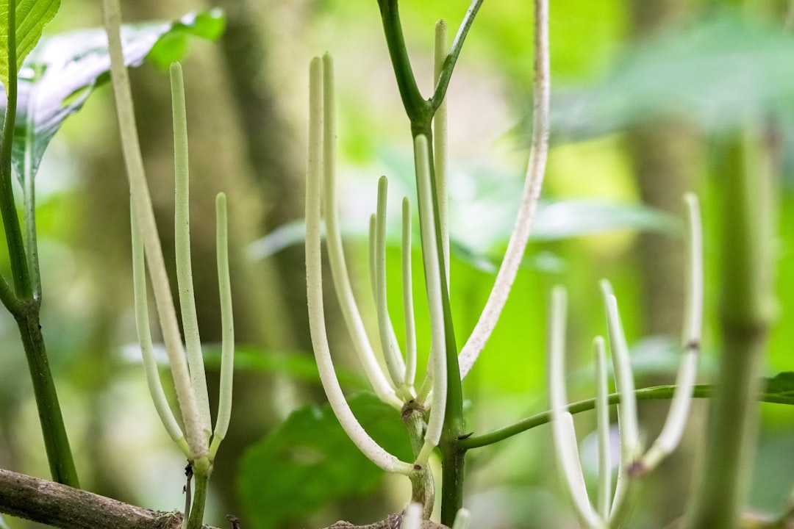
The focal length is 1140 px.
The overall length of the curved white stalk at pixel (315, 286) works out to 9.7 cm.
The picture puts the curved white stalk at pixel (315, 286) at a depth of 27.2 cm.
